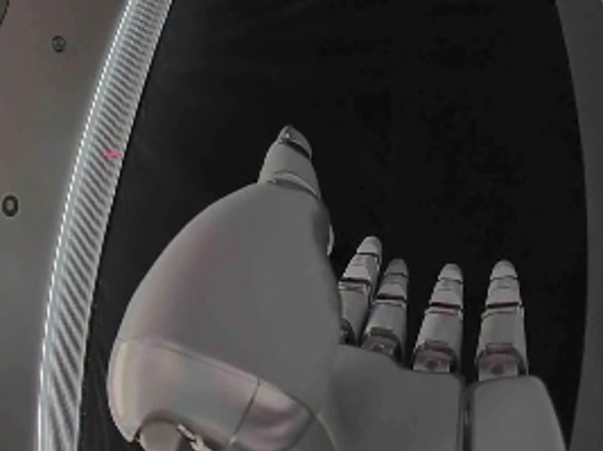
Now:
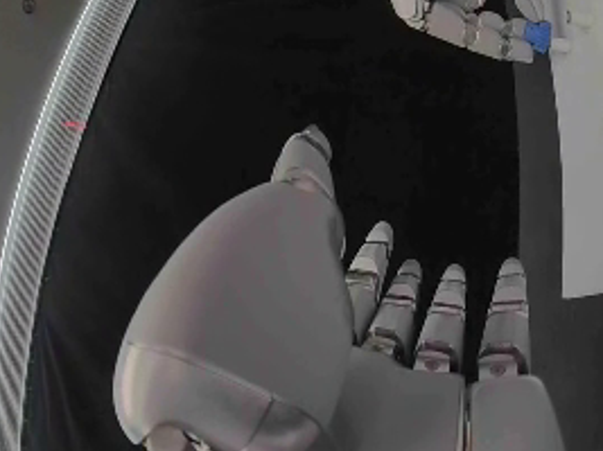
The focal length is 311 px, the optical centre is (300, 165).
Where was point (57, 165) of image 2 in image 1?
[99, 197]
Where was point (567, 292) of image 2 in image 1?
out of view
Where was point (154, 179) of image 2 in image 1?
[197, 201]
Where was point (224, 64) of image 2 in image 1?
[259, 78]
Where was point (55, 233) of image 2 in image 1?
[101, 263]
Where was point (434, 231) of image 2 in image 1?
[490, 227]
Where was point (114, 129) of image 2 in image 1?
[152, 155]
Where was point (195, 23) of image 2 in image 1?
[225, 40]
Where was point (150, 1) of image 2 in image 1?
[177, 24]
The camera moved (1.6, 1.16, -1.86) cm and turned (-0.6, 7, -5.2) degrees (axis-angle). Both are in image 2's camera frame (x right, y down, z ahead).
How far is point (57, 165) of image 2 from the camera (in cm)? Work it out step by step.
Match in image 1: (99, 197)
Lens distortion: too large to triangulate
Depth by eye: about 108.6 cm
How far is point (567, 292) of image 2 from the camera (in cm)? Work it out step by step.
Match in image 1: out of view, so can't triangulate
Depth by eye: about 15.0 cm
